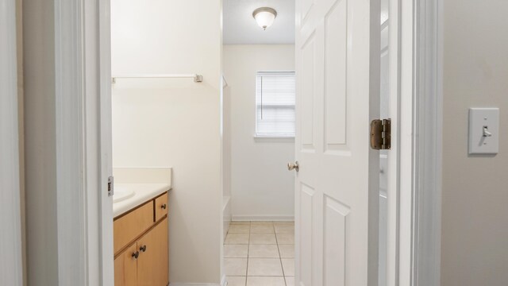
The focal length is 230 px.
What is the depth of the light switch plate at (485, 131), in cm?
53.1
